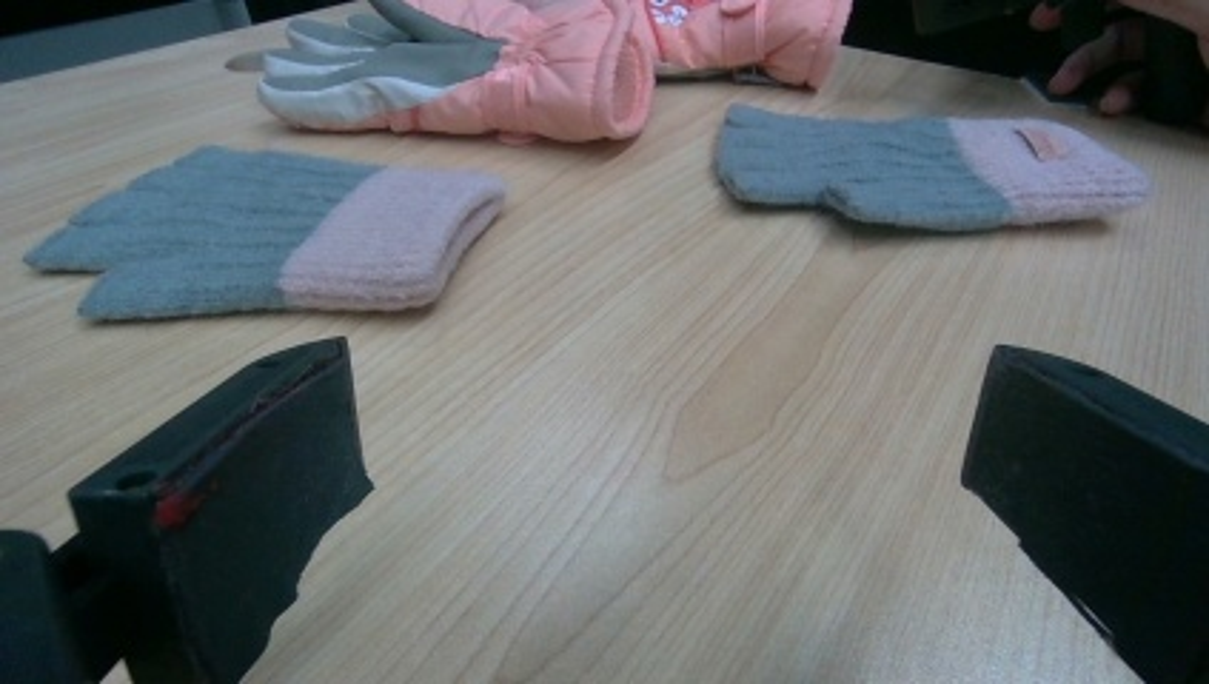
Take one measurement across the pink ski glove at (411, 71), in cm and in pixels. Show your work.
True size ≈ 20.0 cm
Opposite edges: (266, 71), (651, 71)
Apparent size = 651 - 266 = 385 px
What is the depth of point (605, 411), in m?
0.170
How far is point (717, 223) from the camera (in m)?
0.243
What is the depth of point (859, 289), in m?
0.211
